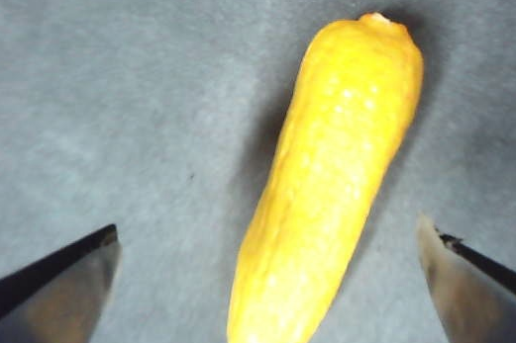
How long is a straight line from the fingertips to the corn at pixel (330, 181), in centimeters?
2.4 centimeters.
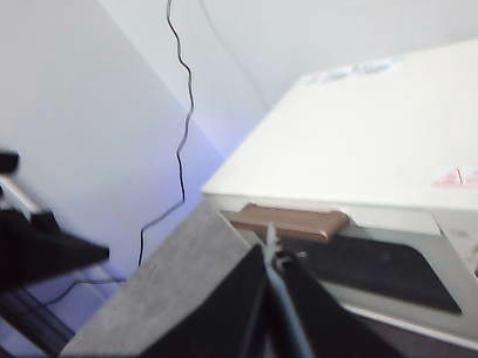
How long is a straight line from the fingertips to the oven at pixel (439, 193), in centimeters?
23.0 centimeters.
